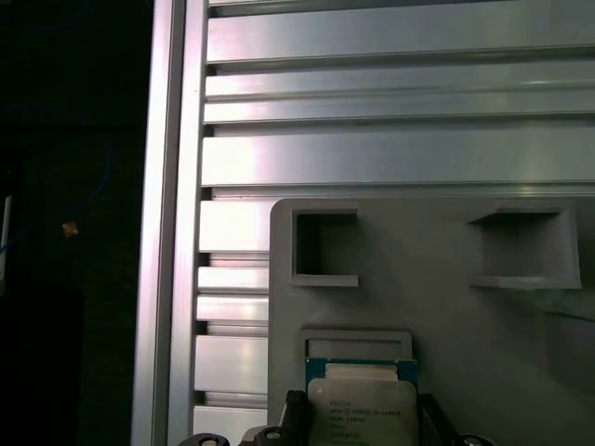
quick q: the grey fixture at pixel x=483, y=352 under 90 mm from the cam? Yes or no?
no
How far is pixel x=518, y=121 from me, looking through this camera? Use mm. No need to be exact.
214 mm
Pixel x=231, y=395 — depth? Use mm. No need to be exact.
208 mm
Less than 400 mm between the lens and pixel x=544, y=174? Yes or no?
yes
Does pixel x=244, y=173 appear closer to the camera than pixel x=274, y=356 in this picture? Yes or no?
no
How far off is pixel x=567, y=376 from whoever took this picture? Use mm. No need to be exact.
196 mm
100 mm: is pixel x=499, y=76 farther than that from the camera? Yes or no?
yes
